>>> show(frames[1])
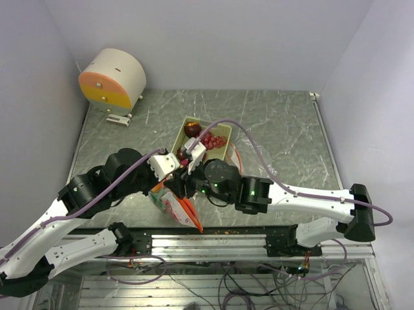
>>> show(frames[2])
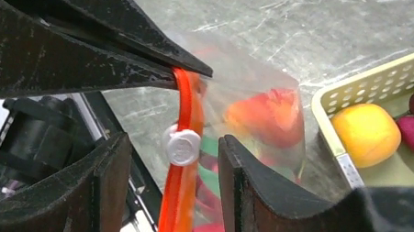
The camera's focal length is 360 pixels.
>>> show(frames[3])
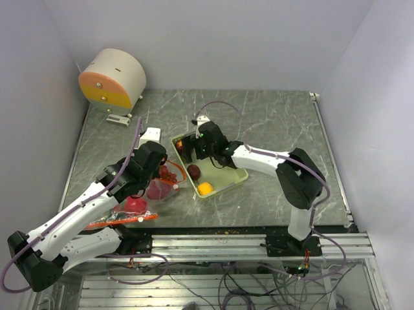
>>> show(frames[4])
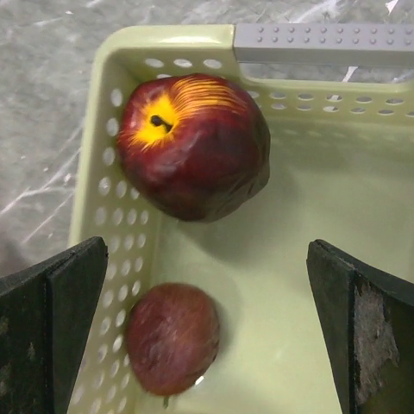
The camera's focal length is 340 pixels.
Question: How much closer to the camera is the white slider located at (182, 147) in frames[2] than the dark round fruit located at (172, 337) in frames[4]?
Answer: 3.0 cm

